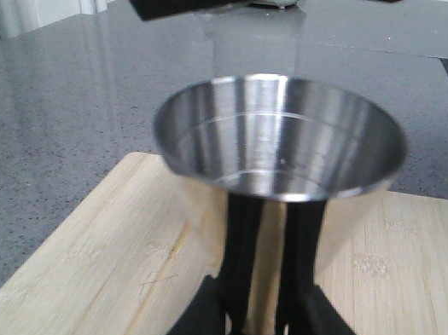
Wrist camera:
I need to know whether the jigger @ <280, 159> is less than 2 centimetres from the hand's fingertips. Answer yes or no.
no
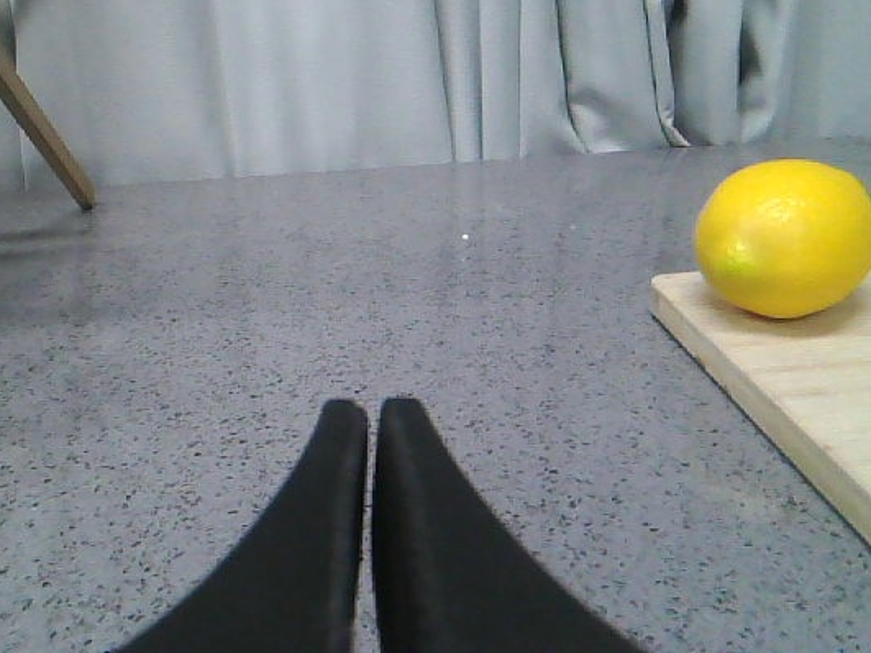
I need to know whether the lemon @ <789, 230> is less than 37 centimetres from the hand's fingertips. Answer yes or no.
yes
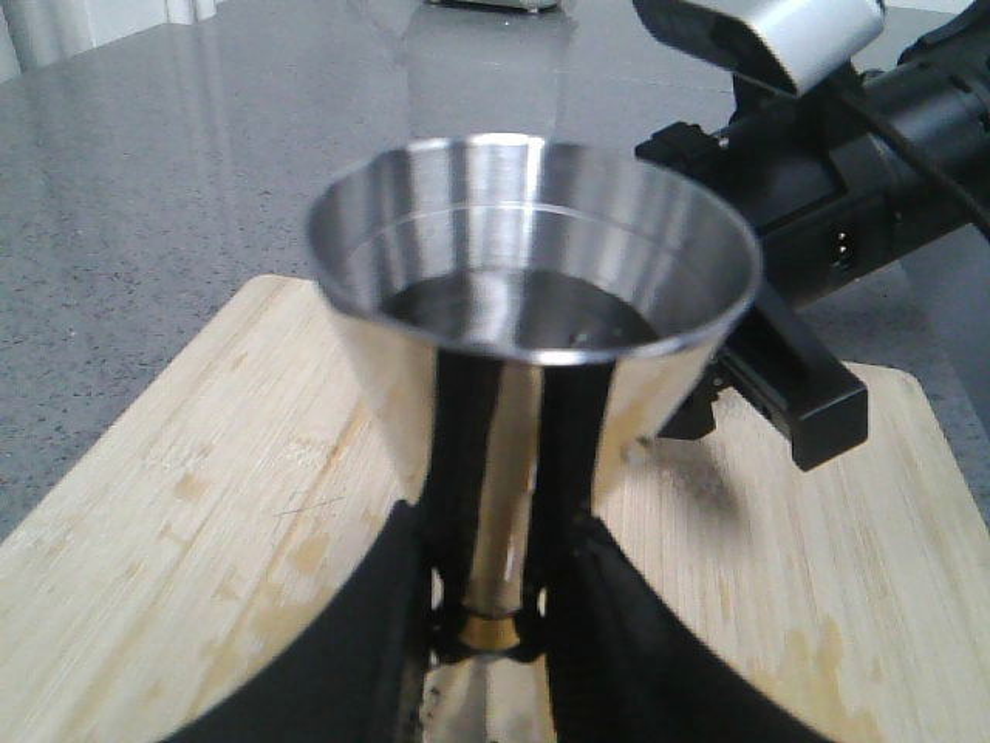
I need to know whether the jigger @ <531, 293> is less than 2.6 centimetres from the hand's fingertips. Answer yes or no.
no
